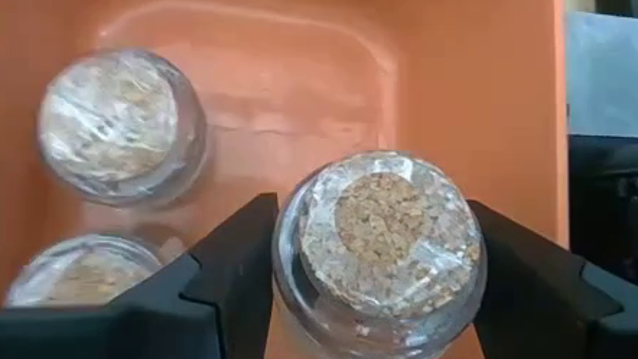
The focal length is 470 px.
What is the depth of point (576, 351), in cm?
6.1
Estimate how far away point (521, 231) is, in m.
0.086
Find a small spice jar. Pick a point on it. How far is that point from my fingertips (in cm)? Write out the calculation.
Where the fingertips would meet: pixel (377, 213), depth ≈ 10.9 cm
Small spice jar: pixel (378, 250), depth ≈ 7.6 cm
Ahead = object depth - fingertip depth = 7.6 - 10.9 = -3.3 cm
Right of the fingertips ≈ -0.3 cm
Down from the fingertips ≈ 0.0 cm
Straight-line distance = sqrt(ahead^2 + right^2 + down^2) = sqrt((-3.3)^2 + (-0.3)^2 + 0.0^2) = 3.3 cm
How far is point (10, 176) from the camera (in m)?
0.125
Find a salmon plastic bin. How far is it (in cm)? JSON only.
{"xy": [352, 18], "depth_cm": 18.0}
